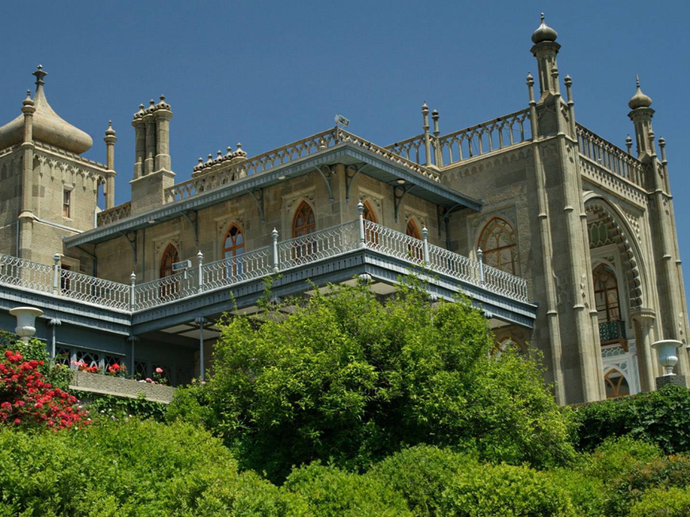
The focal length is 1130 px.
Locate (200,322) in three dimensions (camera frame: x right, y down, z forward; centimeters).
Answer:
(-296, 131, 2296)

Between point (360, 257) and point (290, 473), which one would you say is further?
point (360, 257)

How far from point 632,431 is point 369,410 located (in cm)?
476

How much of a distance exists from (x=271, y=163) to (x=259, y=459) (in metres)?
9.60

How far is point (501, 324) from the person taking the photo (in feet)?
80.2

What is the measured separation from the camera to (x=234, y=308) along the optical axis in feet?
73.6

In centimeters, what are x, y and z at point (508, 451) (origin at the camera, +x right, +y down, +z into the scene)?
(229, 271, 1592)

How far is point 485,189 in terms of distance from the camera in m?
25.7

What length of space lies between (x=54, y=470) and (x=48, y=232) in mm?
18032

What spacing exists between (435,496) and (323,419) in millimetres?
2614

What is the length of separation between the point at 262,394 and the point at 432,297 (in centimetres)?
564

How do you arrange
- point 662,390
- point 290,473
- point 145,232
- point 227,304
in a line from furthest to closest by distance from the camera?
1. point 145,232
2. point 227,304
3. point 662,390
4. point 290,473

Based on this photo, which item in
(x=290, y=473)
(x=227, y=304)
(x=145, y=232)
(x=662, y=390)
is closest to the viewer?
(x=290, y=473)

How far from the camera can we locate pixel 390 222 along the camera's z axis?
24.3m

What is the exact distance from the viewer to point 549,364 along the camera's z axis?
78.2ft

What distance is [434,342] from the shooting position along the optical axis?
16.5 m

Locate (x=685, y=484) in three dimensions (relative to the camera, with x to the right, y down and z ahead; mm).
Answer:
(4034, 2684, 13482)

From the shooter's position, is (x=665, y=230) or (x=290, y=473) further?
(x=665, y=230)

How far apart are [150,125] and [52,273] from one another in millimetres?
5441

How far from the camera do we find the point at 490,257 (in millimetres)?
25888

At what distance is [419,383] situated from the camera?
15857mm

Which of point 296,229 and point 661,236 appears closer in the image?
point 296,229

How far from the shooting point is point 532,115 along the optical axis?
25.1 meters
